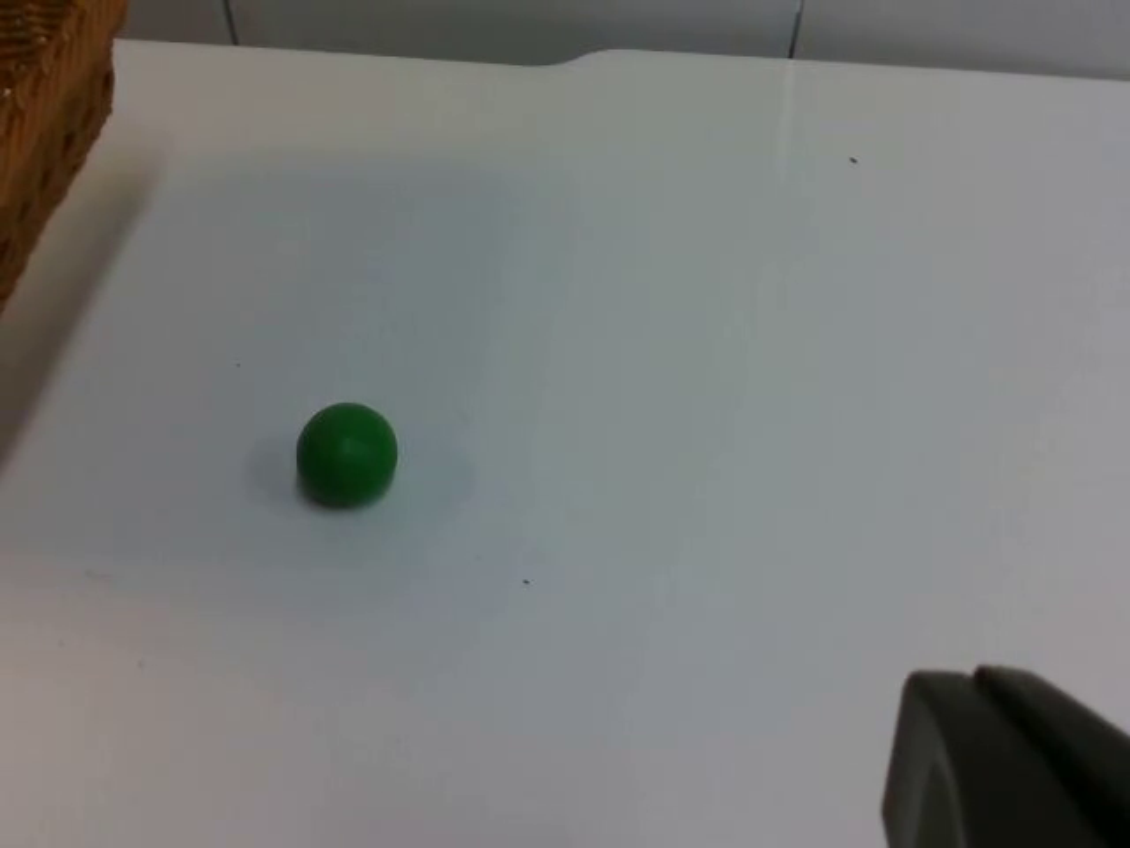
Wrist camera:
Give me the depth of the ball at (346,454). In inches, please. 17.8 inches.
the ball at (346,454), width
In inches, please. 1.7 inches.
